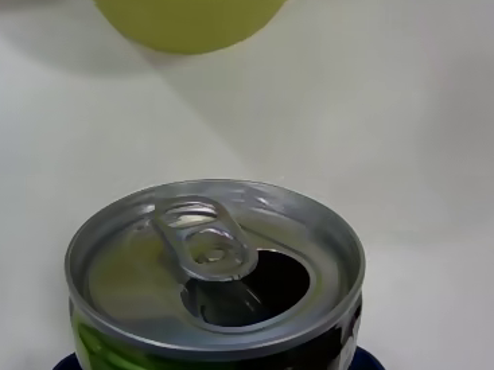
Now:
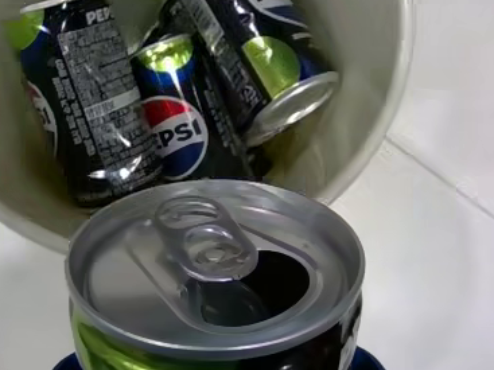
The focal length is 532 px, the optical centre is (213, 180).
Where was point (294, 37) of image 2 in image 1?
out of view
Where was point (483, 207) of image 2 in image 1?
out of view
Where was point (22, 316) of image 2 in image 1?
[26, 174]
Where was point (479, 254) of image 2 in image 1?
out of view
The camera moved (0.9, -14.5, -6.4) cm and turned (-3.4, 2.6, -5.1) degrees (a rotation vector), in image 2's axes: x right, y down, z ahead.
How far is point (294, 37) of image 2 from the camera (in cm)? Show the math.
In image 1: out of view, so can't triangulate
Depth by eye: about 26.1 cm
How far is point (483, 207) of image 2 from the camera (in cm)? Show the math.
In image 1: out of view, so can't triangulate
Depth by eye: about 43.6 cm
